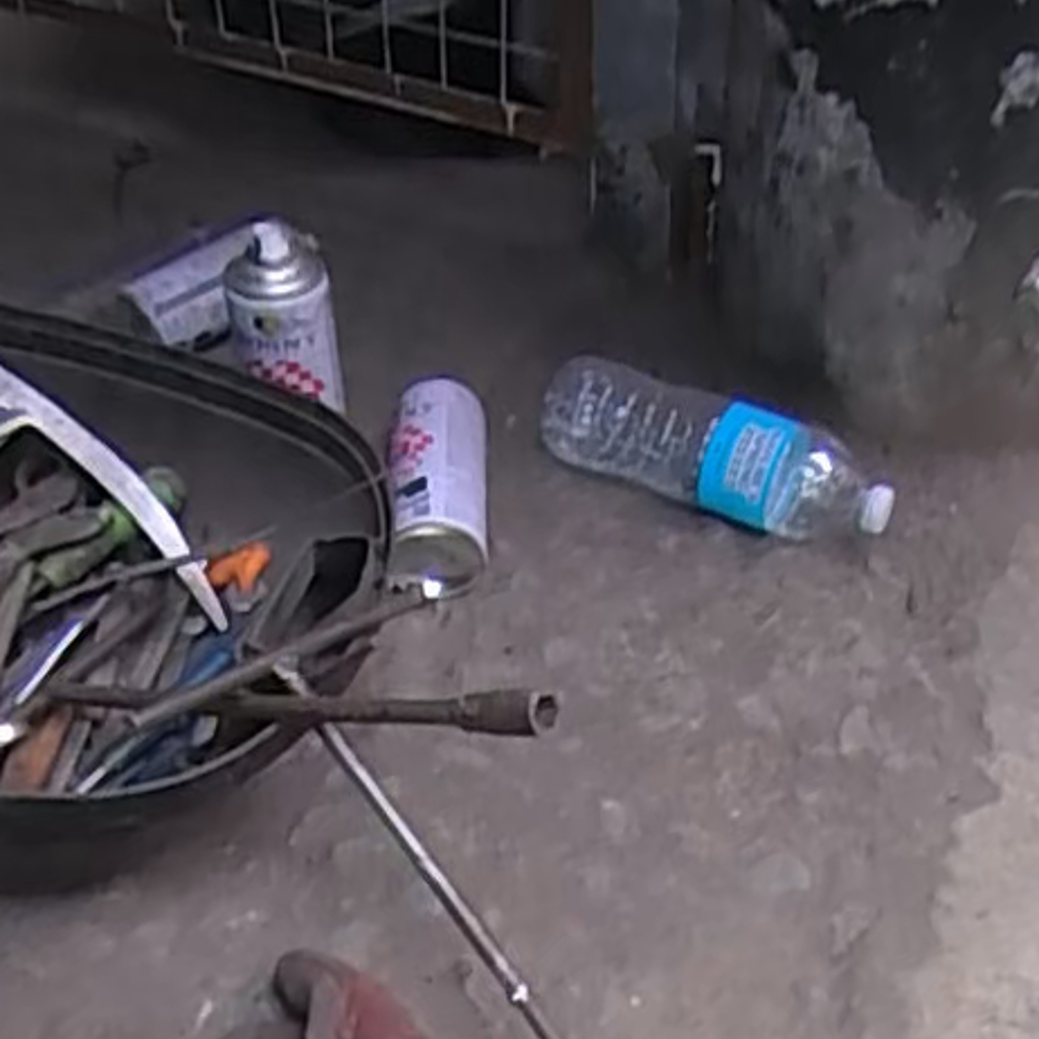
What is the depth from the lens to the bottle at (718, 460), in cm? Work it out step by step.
Opposite edges: (546, 391), (892, 516)
Physical span across the line of sight ≈ 26.2 cm
Span in the image = √((892 − 546)² + (516 − 391)²) = 368 px
Focal length ≈ 1360 px
Distance from the camera = focal length × physical span ÷ span in the image = 1360 × 26.2 ÷ 368 = 96.8 cm
